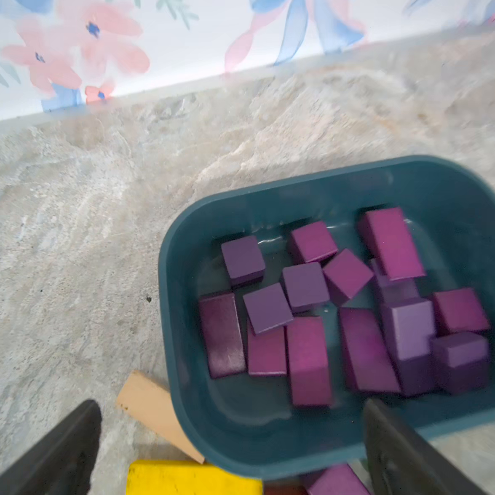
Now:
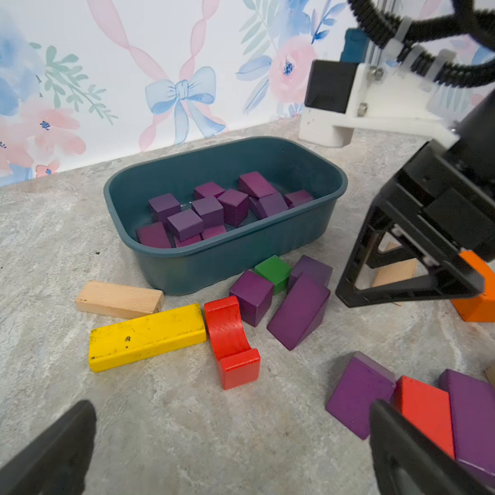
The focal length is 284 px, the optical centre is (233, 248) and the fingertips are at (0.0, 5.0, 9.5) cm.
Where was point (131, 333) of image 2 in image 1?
[173, 492]
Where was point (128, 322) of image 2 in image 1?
[172, 469]
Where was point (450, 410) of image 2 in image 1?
out of view
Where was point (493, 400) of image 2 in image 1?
out of view
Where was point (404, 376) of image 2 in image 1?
out of view
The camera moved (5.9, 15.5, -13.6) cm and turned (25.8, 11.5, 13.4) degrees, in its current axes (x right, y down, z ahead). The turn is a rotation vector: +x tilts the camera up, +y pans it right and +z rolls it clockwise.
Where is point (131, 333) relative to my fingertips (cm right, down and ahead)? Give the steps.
Match in image 1: (173, 492)
Lens distortion: small
With the camera's turn undone = (173, 492) rotated by (-25.8, -11.5, -13.4) degrees = (167, 979)
Parallax in y = 979 − 333 = 646 px
Pixels from centre = 979 − 248 = 731 px
Depth = (focal length × move down − pixels from centre × move ahead) ÷ parallax = (284 × 15.5 − 731 × (-13.6)) ÷ 646 = (4402 − (-9941.6)) ÷ 646 = 14343.6 ÷ 646 = 22.2 cm
Right of the camera ≈ -8.0 cm
Down from the camera ≈ 6.1 cm
From the fingertips = (right, down, depth) − fingertips = (-8.0, 6.1, 22.2) − (0.0, 5.0, 9.5) = (-8.0, 1.1, 12.7) cm
Between the fingers? no
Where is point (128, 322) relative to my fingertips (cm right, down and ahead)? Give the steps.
Match in image 1: (172, 469)
Lens distortion: small
With the camera's turn undone = (172, 469) rotated by (-25.8, -11.5, -13.4) degrees = (157, 894)
Parallax in y = 894 − 322 = 572 px
Pixels from centre = 894 − 248 = 646 px
Depth = (focal length × move down − pixels from centre × move ahead) ÷ parallax = (284 × 15.5 − 646 × (-13.6)) ÷ 572 = (4402 − (-8785.6)) ÷ 572 = 13187.6 ÷ 572 = 23.1 cm
Right of the camera ≈ -8.5 cm
Down from the camera ≈ 5.6 cm
From the fingertips = (right, down, depth) − fingertips = (-8.5, 5.6, 23.1) − (0.0, 5.0, 9.5) = (-8.5, 0.6, 13.6) cm
Between the fingers? no
